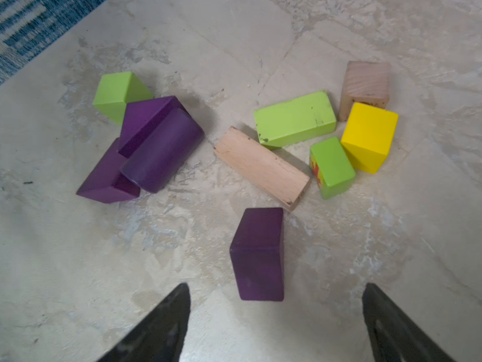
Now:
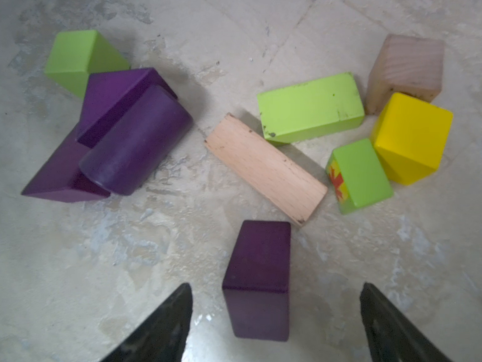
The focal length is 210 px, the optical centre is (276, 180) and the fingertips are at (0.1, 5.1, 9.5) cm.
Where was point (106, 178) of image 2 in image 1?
[140, 177]
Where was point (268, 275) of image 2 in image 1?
[264, 241]
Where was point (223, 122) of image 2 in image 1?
[228, 133]
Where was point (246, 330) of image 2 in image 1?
[249, 292]
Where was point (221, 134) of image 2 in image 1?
[226, 142]
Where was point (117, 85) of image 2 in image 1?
[148, 110]
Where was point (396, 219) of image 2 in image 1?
[367, 200]
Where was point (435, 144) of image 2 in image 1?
[385, 137]
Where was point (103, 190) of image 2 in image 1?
[137, 189]
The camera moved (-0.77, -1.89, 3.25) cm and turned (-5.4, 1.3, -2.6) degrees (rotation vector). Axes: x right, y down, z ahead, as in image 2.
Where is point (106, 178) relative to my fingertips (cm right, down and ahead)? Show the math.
Match in image 1: (140, 177)
Lens distortion: small
With the camera's turn undone = (140, 177) rotated by (5.4, -1.3, 2.6) degrees = (133, 150)
Parallax in y = 150 − 178 = -28 px
Pixels from centre = 150 − 180 = -30 px
Depth = (focal length × move down − pixels from centre × move ahead) ÷ parallax = (210 × (-1.89) − (-30) × 3.25) ÷ (-28) = (-396.9 − (-97.5)) ÷ (-28) = -299.4 ÷ (-28) = 10.7 cm
Right of the camera = (x − centre x) × depth ÷ focal length = (106 − 276) × 10.7 ÷ 210 = -8.7 cm
Down from the camera = (y − centre y) × depth ÷ focal length = (178 − 180) × 10.7 ÷ 210 = -0.1 cm
From the fingertips = (right, down, depth) − fingertips = (-8.7, -0.1, 10.7) − (0.1, 5.1, 9.5) = (-8.8, -5.2, 1.2) cm
Would the fingertips close on that exact spot? no
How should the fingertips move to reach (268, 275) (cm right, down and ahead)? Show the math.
Match in image 1: (264, 241)
Lens distortion: small
With the camera's turn undone = (264, 241) rotated by (5.4, -1.3, 2.6) degrees = (257, 219)
Parallax in y = 219 − 275 = -56 px
Pixels from centre = 219 − 180 = 39 px
Depth = (focal length × move down − pixels from centre × move ahead) ÷ parallax = (210 × (-1.89) − 39 × 3.25) ÷ (-56) = (-396.9 − 126.75) ÷ (-56) = -523.65 ÷ (-56) = 9.4 cm
Right of the camera ≈ -0.4 cm
Down from the camera ≈ 4.0 cm
From the fingertips = (right, down, depth) − fingertips = (-0.4, 4.0, 9.4) − (0.1, 5.1, 9.5) = (-0.5, -1.1, -0.1) cm
Would the fingertips close on that exact spot? maybe
